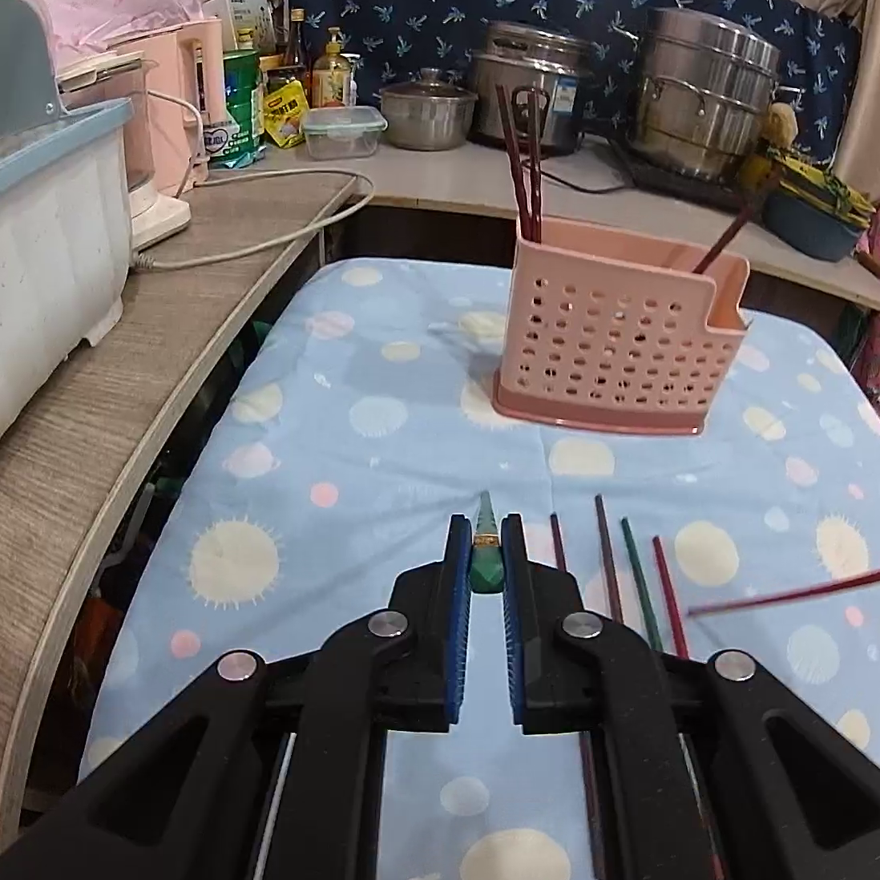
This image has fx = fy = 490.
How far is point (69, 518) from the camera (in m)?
0.20
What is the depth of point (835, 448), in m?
0.41
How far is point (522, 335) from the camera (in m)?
0.35
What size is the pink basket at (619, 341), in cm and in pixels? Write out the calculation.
True size ≈ 15.9 cm
Edges: (608, 431), (639, 234)
Size in the image = sqrt((639 - 608)^2 + (431 - 234)^2) = 199 px
